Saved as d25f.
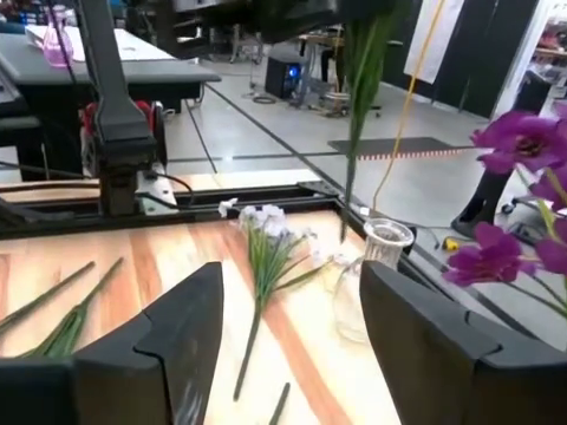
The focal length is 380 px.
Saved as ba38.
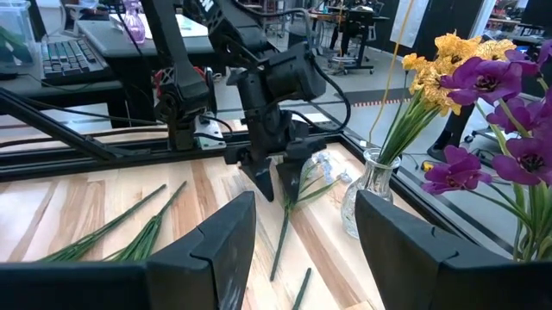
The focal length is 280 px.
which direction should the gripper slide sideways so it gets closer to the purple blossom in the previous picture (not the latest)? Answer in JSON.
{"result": "right"}
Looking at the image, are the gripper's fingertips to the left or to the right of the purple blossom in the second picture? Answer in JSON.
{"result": "left"}
